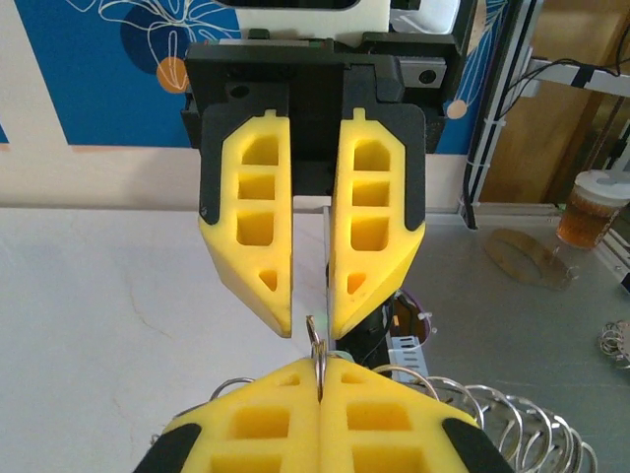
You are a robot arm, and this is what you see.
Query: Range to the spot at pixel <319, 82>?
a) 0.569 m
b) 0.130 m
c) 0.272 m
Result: b
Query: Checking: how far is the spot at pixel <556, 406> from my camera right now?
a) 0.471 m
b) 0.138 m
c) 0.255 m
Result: a
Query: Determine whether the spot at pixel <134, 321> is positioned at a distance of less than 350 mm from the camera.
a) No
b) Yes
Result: a
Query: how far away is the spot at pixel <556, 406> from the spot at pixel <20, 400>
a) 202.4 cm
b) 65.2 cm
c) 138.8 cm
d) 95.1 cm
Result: b
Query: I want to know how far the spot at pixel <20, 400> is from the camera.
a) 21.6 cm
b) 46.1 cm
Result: b
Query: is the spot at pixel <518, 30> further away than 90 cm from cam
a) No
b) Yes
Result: a
